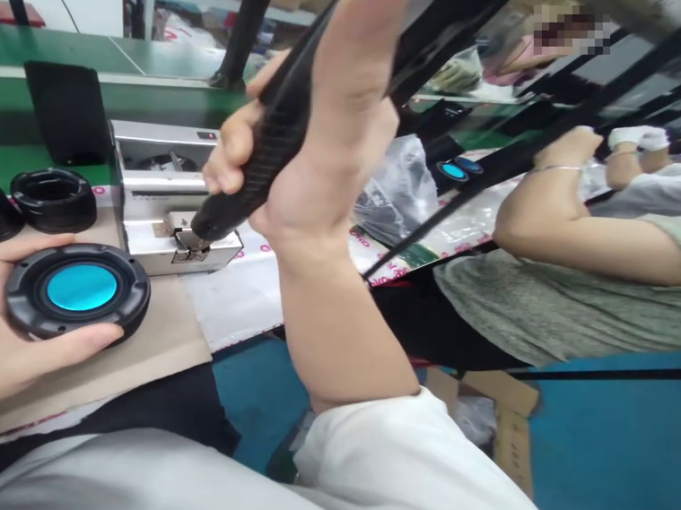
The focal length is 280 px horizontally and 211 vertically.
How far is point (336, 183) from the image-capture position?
0.421ft

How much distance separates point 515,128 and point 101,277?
175.4 centimetres

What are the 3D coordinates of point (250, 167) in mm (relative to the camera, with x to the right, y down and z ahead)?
(-45, -62, 145)

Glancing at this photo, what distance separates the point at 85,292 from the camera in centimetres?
12.7

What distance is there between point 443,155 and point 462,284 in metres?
0.398

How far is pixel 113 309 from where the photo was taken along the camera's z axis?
0.129m

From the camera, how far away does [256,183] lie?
0.496 ft

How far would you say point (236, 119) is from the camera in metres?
0.130

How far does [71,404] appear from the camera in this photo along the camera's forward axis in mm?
180

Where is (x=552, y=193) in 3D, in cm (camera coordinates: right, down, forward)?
(30.6, -13.1, 62.9)

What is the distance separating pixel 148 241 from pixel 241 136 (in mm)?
185

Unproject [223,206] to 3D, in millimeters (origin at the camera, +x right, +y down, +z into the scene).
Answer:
(-74, -45, 178)

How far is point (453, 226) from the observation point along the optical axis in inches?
29.13

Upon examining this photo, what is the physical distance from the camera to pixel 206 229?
19.2cm

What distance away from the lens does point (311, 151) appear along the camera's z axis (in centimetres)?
11.6
